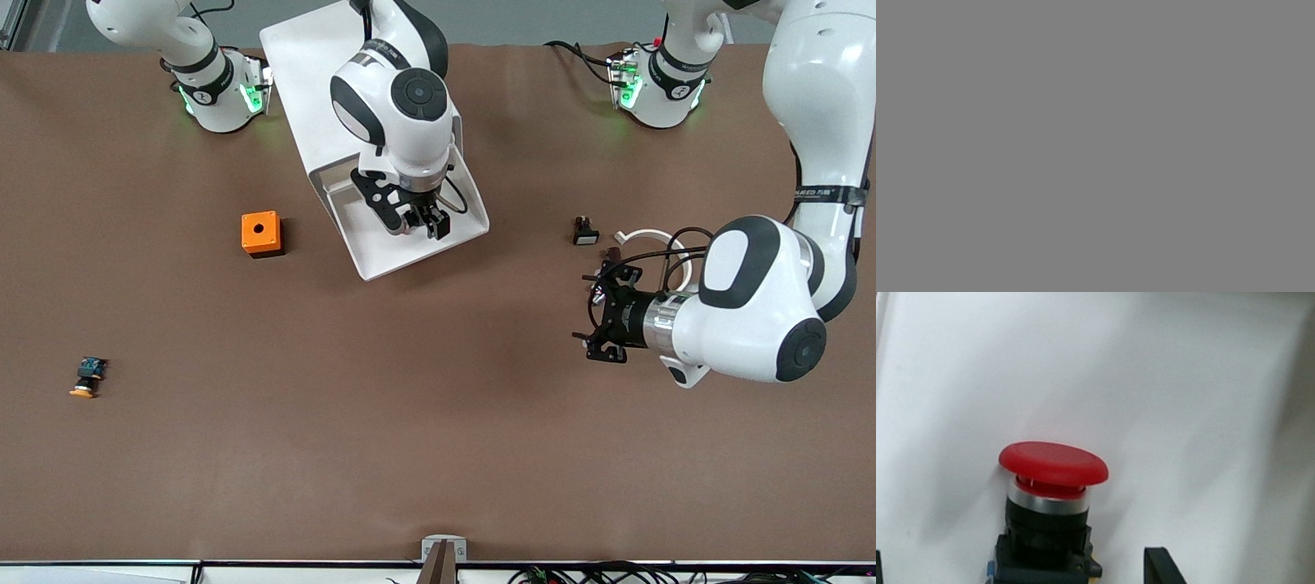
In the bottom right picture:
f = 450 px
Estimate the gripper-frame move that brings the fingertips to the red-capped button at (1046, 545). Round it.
Should be 1 cm to the right, 1 cm up and 2 cm back.
